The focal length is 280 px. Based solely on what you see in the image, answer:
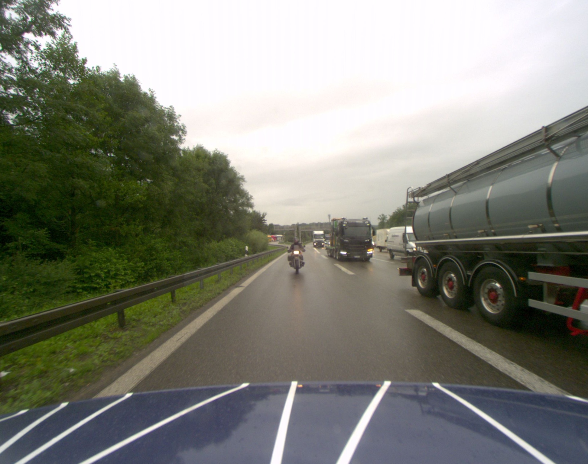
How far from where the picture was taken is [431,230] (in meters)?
7.30

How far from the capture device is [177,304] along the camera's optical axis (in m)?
6.50

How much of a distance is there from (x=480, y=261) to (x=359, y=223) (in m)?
15.0

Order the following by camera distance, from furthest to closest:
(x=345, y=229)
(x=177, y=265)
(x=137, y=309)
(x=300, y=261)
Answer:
1. (x=345, y=229)
2. (x=177, y=265)
3. (x=300, y=261)
4. (x=137, y=309)

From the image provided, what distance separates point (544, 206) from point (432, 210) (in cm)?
348

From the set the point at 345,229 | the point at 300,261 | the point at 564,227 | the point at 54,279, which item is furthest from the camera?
the point at 345,229

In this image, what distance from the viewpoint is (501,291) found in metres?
4.45

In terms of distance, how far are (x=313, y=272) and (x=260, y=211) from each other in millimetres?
60768

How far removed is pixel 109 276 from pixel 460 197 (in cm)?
1296

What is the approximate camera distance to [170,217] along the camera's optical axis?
18.0 metres

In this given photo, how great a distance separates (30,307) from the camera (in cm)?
779

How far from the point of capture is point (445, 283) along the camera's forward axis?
6.14 metres

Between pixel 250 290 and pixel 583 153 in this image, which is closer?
pixel 583 153

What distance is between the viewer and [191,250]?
841 inches

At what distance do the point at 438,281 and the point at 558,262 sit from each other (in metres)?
2.44

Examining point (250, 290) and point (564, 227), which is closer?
point (564, 227)

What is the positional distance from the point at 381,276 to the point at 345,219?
9.42 metres

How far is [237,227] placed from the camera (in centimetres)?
3818

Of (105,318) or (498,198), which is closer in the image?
(105,318)

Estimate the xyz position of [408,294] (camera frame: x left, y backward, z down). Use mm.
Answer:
(-3408, -8142, 1887)

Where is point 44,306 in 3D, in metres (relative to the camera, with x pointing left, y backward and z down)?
(7.55, -8.24, 2.25)

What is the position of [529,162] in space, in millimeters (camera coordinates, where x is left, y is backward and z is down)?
(-3869, -4571, -1123)

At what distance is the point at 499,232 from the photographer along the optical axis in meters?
4.95
